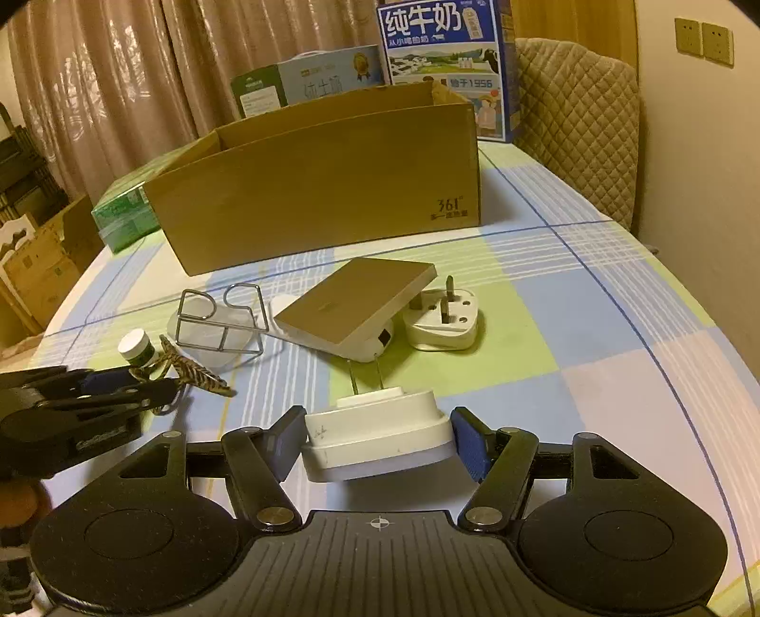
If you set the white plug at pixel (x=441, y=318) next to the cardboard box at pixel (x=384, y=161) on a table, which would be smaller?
the white plug

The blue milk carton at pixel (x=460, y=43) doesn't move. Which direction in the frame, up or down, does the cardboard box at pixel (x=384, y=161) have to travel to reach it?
up

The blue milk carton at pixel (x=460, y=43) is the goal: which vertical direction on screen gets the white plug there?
up

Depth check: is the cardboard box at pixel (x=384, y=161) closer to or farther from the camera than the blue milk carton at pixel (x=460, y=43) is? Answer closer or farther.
closer

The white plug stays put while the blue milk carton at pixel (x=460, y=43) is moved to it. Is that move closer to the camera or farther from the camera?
closer

